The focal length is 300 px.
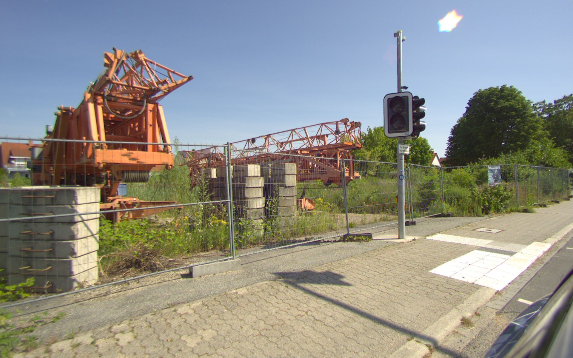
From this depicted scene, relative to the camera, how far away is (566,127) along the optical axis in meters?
42.8

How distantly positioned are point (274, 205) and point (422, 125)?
4440mm

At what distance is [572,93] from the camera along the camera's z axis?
44224 mm

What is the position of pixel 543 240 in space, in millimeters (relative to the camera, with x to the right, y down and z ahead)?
(5817, 1383, 6622)

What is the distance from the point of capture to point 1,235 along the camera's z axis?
4549mm

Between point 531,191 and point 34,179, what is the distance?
1969 centimetres

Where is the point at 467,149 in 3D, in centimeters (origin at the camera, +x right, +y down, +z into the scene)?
(2851, -380, 4574)

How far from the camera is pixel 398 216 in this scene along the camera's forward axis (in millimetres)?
12490

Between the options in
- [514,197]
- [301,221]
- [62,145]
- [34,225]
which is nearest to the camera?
[34,225]

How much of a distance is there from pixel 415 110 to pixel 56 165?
8.78 metres

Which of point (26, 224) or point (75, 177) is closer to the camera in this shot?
point (26, 224)

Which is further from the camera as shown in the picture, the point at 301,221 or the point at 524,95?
the point at 524,95

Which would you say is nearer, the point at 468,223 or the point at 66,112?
the point at 66,112

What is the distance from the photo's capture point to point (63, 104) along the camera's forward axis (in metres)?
6.26

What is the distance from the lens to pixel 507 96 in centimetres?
4195

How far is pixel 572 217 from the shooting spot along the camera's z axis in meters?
10.5

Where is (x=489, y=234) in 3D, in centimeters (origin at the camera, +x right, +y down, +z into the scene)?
(510, 140, 731)

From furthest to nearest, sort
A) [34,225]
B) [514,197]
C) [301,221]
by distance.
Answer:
[514,197]
[301,221]
[34,225]

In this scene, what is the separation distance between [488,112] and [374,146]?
20.9m

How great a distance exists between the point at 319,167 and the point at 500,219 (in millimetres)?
6495

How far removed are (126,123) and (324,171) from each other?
7.62m

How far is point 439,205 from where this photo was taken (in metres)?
12.4

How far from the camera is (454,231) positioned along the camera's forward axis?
306 inches
